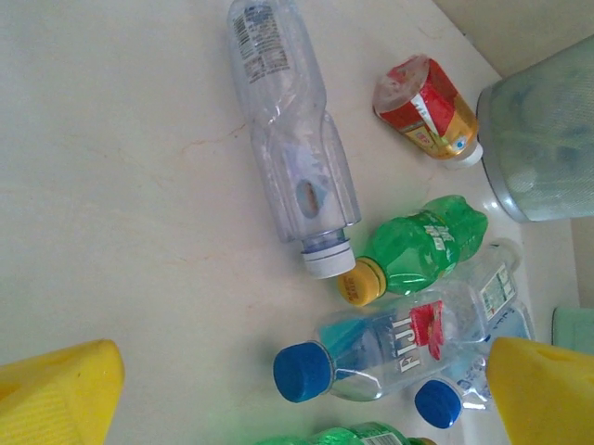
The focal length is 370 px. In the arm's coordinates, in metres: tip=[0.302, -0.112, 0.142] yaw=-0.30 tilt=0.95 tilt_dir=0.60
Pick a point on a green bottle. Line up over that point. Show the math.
Green bottle: at (419, 247)
Going straight down, the gripper lands at: (144, 336)
Offset right in the picture ≈ 0.172 m
Offset up in the picture ≈ 0.056 m
Picture right, in the arm's axes = (cos(yaw), sin(yaw)) = (cos(-0.30), sin(-0.30)) = (0.955, -0.296)
Picture up, in the arm's axes = (-sin(yaw), cos(yaw)) = (0.296, 0.955)
Move = offset right · picture right + offset up · picture up = 0.172 · (0.955, -0.296) + 0.056 · (0.296, 0.955) = (0.181, 0.003) m
Target = tip + move = (0.302, -0.112) + (0.181, 0.003) = (0.483, -0.109) m
Length of the move = √(0.181² + 0.003²) = 0.181 m
Lined up before the move (within 0.02 m)? 0.181 ≥ 0.02, so no
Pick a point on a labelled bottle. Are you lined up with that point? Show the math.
Labelled bottle: at (277, 76)
Going straight down, the gripper lands at: (144, 336)
Offset right in the picture ≈ 0.046 m
Offset up in the picture ≈ 0.145 m
Picture right, in the arm's axes = (cos(yaw), sin(yaw)) = (cos(-0.30), sin(-0.30)) = (0.955, -0.296)
Picture up, in the arm's axes = (-sin(yaw), cos(yaw)) = (0.296, 0.955)
Move = offset right · picture right + offset up · picture up = 0.046 · (0.955, -0.296) + 0.145 · (0.296, 0.955) = (0.087, 0.125) m
Target = tip + move = (0.302, -0.112) + (0.087, 0.125) = (0.389, 0.013) m
Length of the move = √(0.087² + 0.125²) = 0.152 m
Lined up (within 0.02 m)? 0.152 ≥ 0.02, so no
